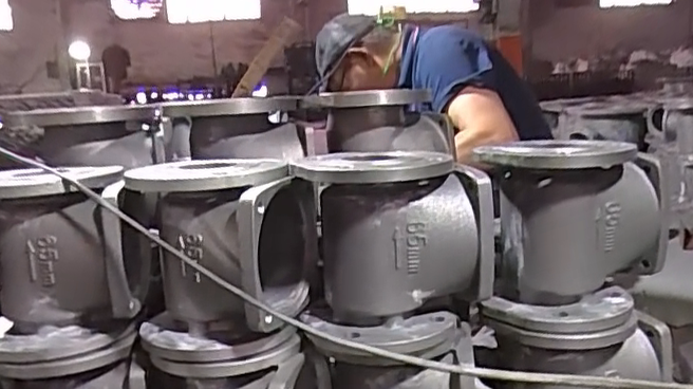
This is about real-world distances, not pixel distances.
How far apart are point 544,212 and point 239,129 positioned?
1.312 ft

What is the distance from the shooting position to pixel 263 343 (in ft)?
2.23

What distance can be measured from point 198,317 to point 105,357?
0.377 ft

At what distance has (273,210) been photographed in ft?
2.33

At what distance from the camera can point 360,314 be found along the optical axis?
2.225 feet

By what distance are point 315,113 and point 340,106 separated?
43 mm

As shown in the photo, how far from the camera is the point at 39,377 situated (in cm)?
68.9

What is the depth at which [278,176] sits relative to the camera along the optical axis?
666mm

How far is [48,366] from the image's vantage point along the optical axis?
2.248ft

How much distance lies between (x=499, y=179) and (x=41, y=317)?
0.54m

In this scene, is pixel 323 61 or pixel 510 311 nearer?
pixel 510 311

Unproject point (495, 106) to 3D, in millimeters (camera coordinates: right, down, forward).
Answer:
(280, -165, 1190)

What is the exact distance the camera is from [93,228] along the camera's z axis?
0.68m

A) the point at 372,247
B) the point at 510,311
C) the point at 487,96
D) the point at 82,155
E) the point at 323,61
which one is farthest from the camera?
the point at 323,61

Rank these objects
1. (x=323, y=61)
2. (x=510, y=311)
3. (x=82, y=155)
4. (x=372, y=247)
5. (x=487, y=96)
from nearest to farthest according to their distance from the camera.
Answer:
(x=372, y=247)
(x=510, y=311)
(x=82, y=155)
(x=487, y=96)
(x=323, y=61)

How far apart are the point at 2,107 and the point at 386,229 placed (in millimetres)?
650

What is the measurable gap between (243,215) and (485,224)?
10.15 inches

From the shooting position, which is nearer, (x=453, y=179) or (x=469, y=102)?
(x=453, y=179)

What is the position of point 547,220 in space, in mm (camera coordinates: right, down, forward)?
(217, 28, 685)

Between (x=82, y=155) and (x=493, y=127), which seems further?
(x=493, y=127)

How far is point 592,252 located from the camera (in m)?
0.72

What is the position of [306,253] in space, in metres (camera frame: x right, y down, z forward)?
(-0.047, 0.070, 0.753)

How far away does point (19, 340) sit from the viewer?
71.3cm
